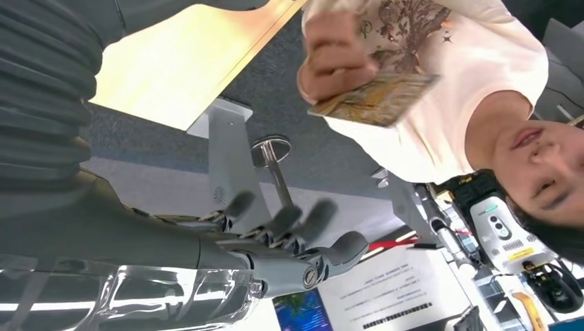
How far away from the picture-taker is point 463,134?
0.564 meters

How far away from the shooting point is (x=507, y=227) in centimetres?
149.3
